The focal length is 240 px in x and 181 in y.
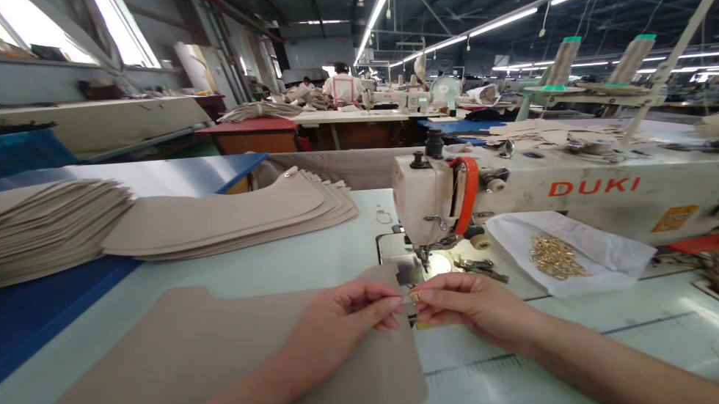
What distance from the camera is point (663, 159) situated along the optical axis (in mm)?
187

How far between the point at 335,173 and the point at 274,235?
2.330 feet

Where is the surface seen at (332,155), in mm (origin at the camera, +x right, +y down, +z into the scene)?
(-109, -267, 1048)

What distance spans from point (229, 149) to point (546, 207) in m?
1.99

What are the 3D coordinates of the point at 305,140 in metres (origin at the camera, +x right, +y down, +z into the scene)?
(-0.374, -0.589, 1.778)

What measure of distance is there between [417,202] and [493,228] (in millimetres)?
270

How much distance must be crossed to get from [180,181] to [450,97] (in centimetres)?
422.8

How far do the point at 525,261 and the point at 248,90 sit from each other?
7797mm

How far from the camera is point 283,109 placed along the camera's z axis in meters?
2.23

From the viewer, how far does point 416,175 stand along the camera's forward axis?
0.671ft

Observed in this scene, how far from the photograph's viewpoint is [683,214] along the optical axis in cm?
22.0

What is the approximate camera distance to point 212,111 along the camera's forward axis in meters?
4.05

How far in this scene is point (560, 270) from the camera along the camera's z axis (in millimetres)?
295

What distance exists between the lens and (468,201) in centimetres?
17.8

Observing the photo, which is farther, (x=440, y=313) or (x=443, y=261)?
(x=443, y=261)

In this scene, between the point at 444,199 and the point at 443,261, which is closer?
the point at 444,199

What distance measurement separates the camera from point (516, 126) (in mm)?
1058

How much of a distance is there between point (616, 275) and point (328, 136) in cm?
220.0

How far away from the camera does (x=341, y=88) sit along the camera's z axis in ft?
8.91

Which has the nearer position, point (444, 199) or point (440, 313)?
point (444, 199)

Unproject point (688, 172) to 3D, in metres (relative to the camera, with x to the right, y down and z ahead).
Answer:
(0.356, -0.040, 0.183)
